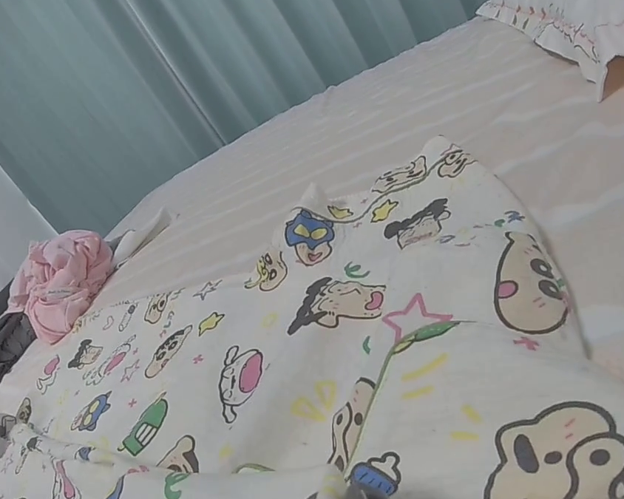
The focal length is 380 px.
### How far from the camera would you say pixel [580, 260] is (cm)? No need to be exact. Digits only.
14

### distance from camera to pixel [499, 36] (cm)? No need to be exact. Digits only.
56

### What's the depth of pixel [46, 230] in this frame (cm)? No need to be exact. Digits only.
236

### Could you estimate how far pixel [123, 135] is from the camera (cm)? No need to be exact. Digits only.
185

### What's the range from the camera to pixel [373, 240] (cm)? No need to be exact. Digits only.
25

### How far away from the viewer does pixel [68, 27] sit (cm)? No need to be exact. Digits only.
156

### Range to pixel [421, 341] (cm)? No need to be exact. Digits only.
13

